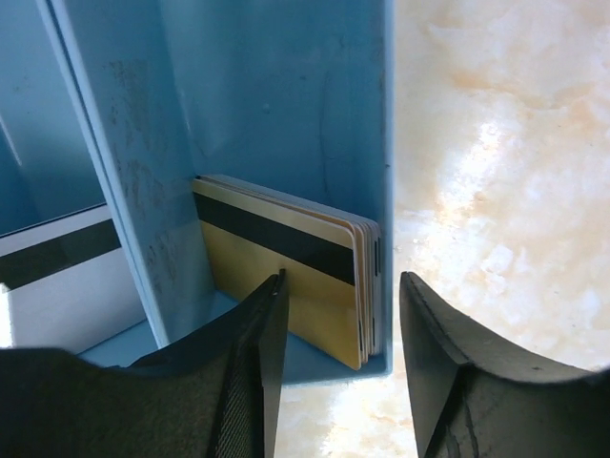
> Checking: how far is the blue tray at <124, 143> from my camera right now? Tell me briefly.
Roughly 12.4 cm.
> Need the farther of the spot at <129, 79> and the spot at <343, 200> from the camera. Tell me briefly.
Farther: the spot at <343, 200>
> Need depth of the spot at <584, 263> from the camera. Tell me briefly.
It's roughly 20.3 cm from the lens.
